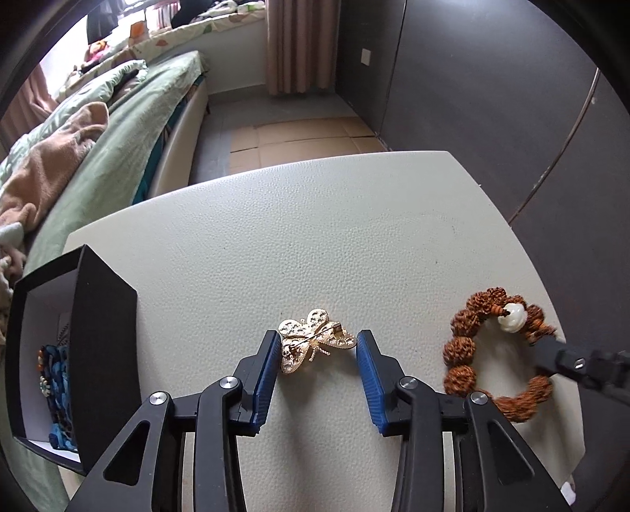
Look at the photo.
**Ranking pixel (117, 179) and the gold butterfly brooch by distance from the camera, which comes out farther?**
pixel (117, 179)

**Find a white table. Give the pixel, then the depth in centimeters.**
(315, 236), 15.8 centimeters

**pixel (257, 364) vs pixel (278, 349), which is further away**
pixel (278, 349)

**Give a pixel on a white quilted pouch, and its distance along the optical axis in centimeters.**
not visible

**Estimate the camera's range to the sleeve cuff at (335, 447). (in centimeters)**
no sleeve cuff visible

